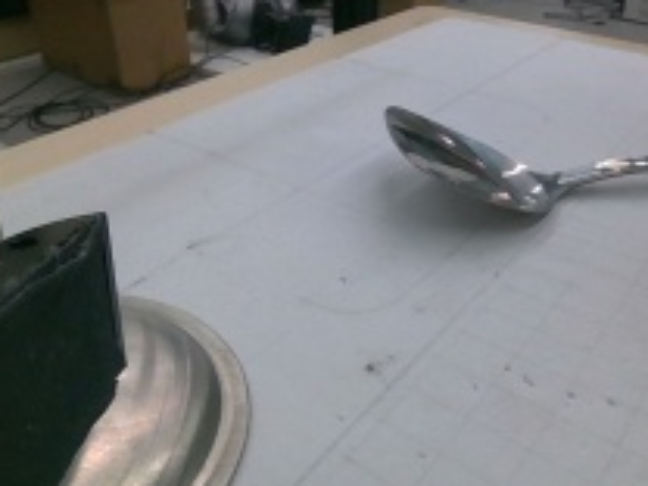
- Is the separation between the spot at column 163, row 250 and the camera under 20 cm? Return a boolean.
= False
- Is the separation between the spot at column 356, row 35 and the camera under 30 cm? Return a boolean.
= False
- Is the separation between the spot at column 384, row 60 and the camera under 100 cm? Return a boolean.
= True
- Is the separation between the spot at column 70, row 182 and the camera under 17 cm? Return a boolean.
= False
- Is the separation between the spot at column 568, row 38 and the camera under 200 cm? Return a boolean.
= True
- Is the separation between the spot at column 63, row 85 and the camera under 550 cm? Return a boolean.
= True
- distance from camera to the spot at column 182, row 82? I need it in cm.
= 226.9
